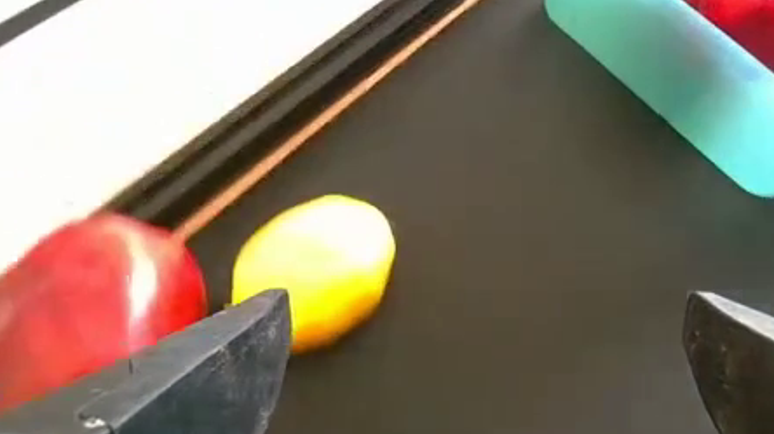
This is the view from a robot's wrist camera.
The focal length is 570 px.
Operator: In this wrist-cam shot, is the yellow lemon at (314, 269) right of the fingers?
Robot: No.
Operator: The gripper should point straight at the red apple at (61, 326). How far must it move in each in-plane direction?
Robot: 117 mm left, 28 mm down.
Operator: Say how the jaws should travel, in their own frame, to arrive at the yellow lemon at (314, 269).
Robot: 56 mm left, 31 mm down, 87 mm forward.
